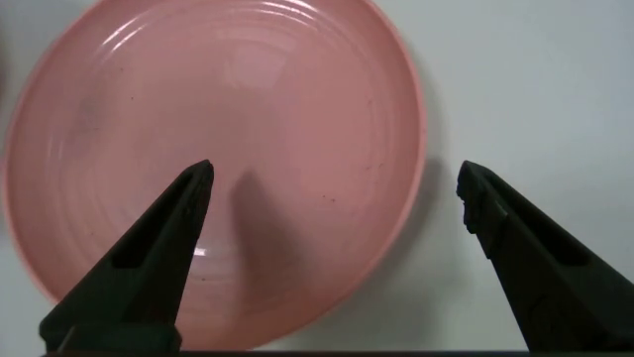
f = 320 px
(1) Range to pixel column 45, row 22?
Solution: 17 cm
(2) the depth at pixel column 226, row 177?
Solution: 14 cm
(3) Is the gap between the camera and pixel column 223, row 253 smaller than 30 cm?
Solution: yes
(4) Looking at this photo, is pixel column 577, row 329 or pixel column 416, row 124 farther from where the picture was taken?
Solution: pixel column 416, row 124
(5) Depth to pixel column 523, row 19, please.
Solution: 15 cm
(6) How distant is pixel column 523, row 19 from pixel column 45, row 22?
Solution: 24 cm
